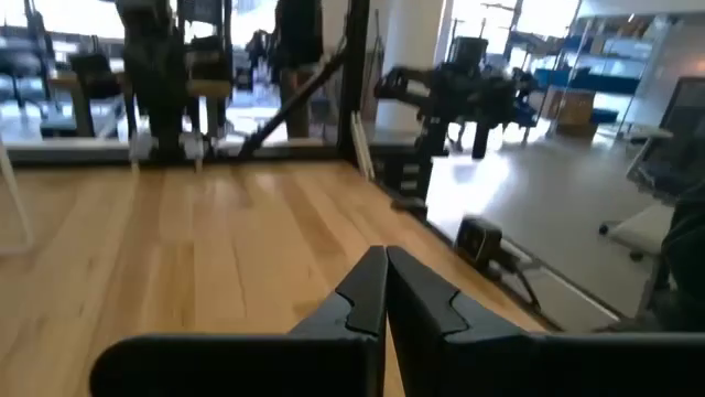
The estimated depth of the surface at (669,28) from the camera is 158.2 inches.
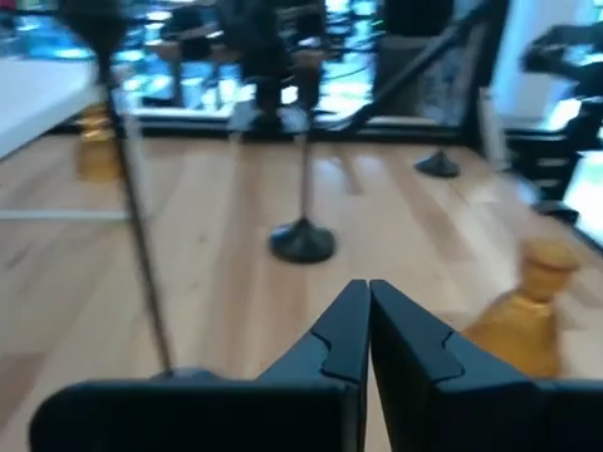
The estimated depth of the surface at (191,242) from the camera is 16.7 inches.
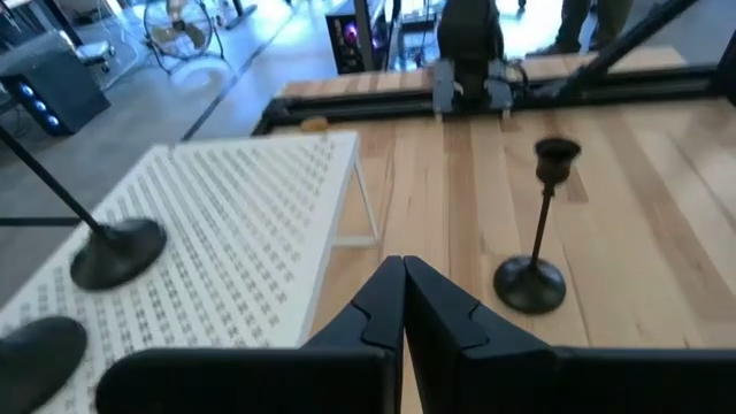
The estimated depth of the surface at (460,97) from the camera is 25.2 inches.
